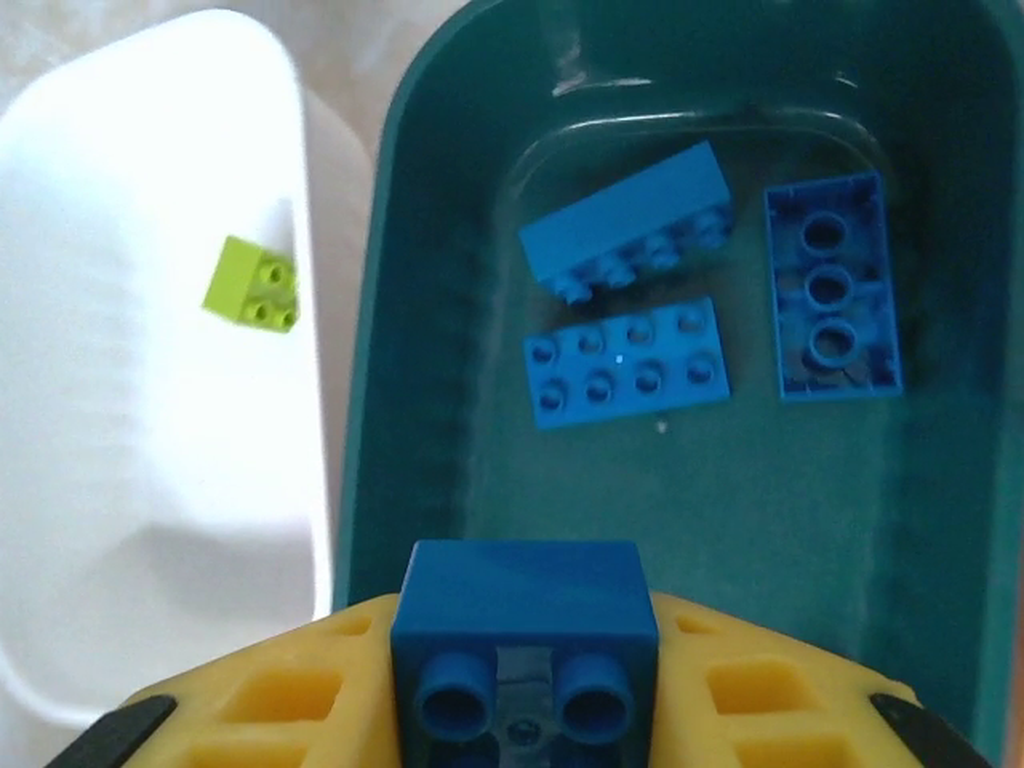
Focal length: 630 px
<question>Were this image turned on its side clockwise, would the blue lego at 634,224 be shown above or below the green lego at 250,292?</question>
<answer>below</answer>
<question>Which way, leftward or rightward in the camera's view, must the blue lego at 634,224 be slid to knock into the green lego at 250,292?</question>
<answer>leftward</answer>
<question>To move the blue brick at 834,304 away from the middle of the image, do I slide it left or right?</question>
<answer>right</answer>
